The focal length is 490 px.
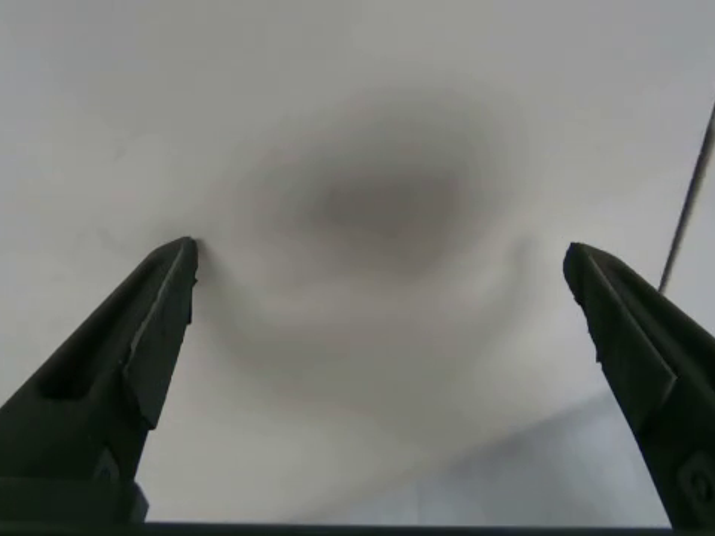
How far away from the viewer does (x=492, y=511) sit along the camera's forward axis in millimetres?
631

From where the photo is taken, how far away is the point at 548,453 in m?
0.629

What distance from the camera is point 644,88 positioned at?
0.549 ft

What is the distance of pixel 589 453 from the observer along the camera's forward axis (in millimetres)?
610

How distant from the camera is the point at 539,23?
0.476 ft
